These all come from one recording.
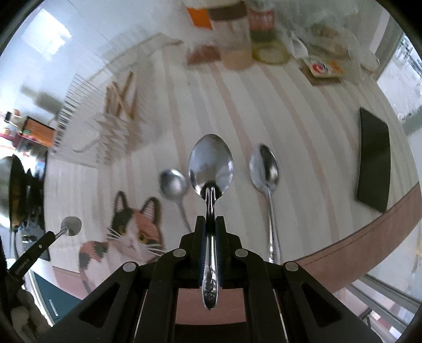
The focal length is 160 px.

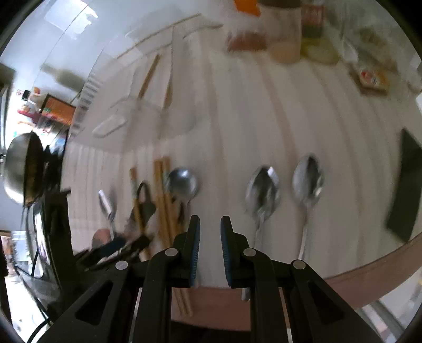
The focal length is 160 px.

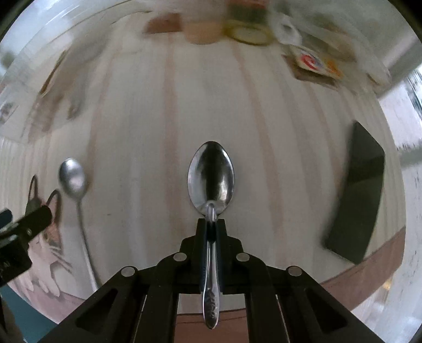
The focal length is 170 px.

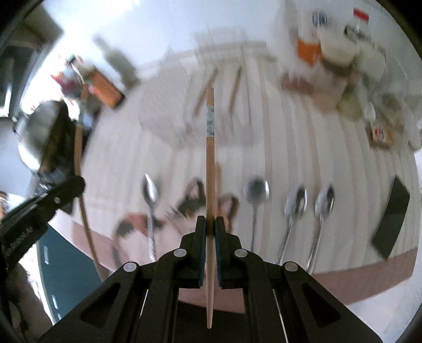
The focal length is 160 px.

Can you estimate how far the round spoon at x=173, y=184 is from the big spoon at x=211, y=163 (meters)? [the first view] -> Approx. 0.113 m
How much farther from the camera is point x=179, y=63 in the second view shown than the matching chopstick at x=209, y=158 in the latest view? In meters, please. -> 0.124 m
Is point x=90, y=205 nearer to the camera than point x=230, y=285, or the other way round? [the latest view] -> Point x=230, y=285
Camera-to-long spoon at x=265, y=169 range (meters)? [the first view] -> Approx. 0.178 m
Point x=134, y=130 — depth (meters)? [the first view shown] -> Approx. 0.204 m
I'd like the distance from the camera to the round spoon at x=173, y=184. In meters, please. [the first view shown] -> Approx. 0.220 m
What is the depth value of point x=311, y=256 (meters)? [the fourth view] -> Approx. 0.206 m
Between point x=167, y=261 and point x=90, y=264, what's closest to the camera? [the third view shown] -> Point x=167, y=261
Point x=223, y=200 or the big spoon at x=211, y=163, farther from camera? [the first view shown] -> Point x=223, y=200
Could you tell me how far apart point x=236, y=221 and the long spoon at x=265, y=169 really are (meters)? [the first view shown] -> Approx. 0.071 m
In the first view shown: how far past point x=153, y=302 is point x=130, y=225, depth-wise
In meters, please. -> Approx. 0.184 m
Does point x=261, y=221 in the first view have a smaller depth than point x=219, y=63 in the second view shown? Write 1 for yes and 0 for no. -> 1
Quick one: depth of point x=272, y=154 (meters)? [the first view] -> Approx. 0.179 m
